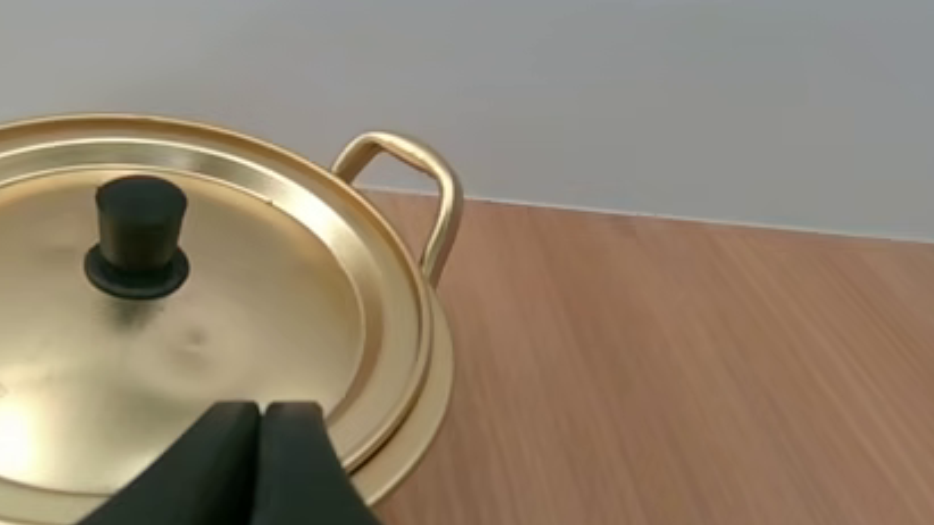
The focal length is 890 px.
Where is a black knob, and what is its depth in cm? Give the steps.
Location: (135, 262)
Edges: (136, 176), (136, 298)
Size in pixels = 298 - 176 = 122 px
True size ≈ 3.1 cm
Depth = focal length × true size / size in pixels = 890 × 3.1 / 122 = 22.6 cm
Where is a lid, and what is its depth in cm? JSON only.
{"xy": [23, 305], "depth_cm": 21.9}
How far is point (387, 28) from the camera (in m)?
0.403
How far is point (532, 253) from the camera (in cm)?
41.7
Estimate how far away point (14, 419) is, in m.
0.192
